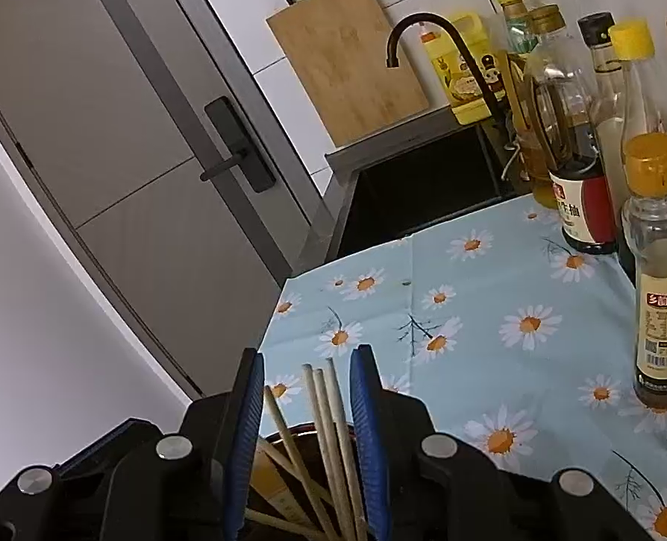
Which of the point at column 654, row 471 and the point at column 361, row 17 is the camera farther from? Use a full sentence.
In this photo, of the point at column 654, row 471 and the point at column 361, row 17, the more distant one is the point at column 361, row 17.
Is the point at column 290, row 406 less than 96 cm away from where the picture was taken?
yes
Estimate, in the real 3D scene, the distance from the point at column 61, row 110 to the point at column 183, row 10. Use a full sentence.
The distance from the point at column 61, row 110 to the point at column 183, row 10 is 53.6 cm.
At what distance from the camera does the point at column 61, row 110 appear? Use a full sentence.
From the lens, the point at column 61, row 110 is about 117.4 cm away.
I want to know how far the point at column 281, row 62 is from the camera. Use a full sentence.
The point at column 281, row 62 lies at roughly 102.0 cm from the camera.
